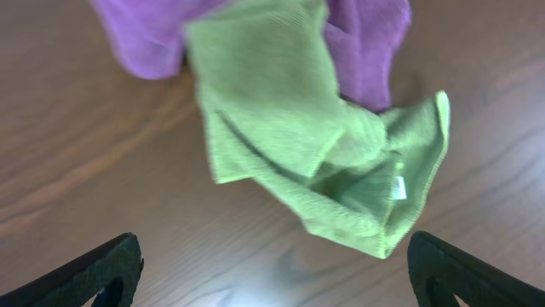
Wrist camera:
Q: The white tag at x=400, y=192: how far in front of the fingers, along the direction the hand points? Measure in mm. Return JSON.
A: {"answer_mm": 156}
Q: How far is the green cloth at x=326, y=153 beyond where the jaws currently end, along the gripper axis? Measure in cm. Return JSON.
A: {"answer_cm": 14.6}
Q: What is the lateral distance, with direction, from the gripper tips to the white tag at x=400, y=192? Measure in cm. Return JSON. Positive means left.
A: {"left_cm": -12.6}
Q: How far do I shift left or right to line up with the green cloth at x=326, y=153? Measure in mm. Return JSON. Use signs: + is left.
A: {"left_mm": -48}
